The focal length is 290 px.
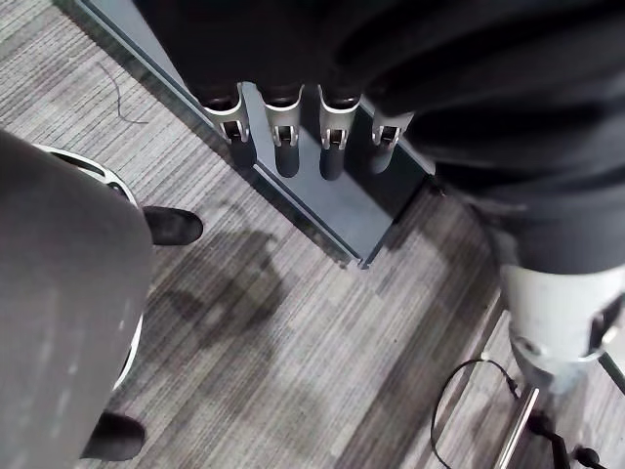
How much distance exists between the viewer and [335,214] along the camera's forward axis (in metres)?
0.535

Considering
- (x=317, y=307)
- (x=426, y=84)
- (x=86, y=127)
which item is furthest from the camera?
(x=317, y=307)

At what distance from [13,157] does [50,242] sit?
0.041m

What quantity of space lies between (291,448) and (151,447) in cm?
26.3

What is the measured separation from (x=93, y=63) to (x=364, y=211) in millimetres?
541

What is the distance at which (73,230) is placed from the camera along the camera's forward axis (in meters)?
0.155

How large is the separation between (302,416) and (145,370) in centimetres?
32.1

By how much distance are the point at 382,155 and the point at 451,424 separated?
0.861m

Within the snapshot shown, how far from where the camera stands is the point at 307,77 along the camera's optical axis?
7.9cm

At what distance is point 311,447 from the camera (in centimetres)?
63.7

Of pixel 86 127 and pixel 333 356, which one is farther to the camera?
pixel 333 356

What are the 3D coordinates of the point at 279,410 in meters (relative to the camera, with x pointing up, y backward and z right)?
(-0.344, -0.616, -0.088)

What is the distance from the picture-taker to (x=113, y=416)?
50.5cm

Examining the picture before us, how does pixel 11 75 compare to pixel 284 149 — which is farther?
pixel 11 75

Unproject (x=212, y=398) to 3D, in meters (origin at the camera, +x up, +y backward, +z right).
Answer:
(-0.294, -0.569, -0.210)

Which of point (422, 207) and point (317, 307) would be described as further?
point (422, 207)

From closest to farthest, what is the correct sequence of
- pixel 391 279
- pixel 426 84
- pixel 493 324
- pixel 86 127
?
pixel 426 84 → pixel 86 127 → pixel 391 279 → pixel 493 324

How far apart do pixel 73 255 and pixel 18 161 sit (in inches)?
1.91

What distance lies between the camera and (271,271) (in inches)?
24.51

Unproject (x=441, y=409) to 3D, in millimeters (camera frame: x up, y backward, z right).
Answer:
(-424, -766, 304)

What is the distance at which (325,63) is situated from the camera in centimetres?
7.2

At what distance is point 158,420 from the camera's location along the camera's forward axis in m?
0.534

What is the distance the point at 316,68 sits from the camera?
0.075 meters
